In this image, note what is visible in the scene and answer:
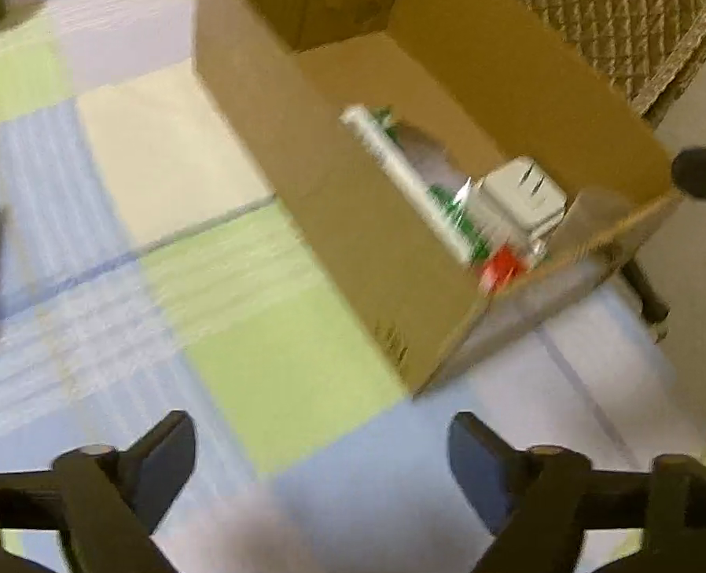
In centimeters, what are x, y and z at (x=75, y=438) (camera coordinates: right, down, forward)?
(-15.9, 8.8, 30.3)

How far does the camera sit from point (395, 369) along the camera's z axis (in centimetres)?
36.2

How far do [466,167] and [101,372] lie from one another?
1.066ft

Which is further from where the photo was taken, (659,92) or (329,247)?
(659,92)

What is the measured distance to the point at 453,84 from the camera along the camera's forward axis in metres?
0.51

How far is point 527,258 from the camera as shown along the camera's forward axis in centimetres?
37.0

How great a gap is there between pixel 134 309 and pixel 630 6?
0.73m

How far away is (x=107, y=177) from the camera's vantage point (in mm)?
400

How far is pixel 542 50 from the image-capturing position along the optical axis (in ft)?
1.33

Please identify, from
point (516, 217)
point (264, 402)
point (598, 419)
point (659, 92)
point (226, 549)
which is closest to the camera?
point (226, 549)

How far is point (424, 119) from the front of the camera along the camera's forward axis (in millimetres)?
498

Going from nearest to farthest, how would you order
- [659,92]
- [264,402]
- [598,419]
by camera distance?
[264,402]
[598,419]
[659,92]

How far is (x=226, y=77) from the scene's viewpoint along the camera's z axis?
16.10 inches

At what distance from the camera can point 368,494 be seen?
323 mm

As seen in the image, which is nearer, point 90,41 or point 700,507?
point 700,507

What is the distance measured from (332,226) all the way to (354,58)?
0.24m

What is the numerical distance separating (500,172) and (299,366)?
0.22 meters

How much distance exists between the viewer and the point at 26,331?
0.33 meters

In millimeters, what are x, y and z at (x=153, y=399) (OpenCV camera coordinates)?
(-116, 67, 326)

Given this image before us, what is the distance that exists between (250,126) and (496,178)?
0.19m

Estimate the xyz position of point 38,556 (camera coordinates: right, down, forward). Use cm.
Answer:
(-16.6, 14.6, 25.7)

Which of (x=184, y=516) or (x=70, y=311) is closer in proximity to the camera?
(x=184, y=516)
